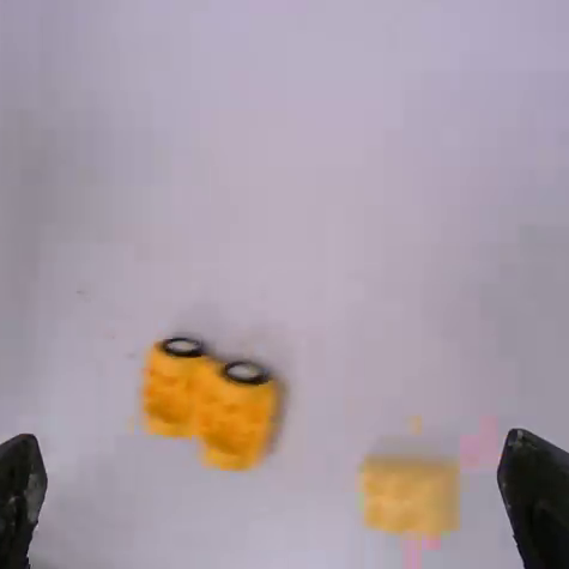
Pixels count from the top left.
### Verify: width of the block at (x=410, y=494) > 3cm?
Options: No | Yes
Yes

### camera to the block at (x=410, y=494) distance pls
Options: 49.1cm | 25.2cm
25.2cm

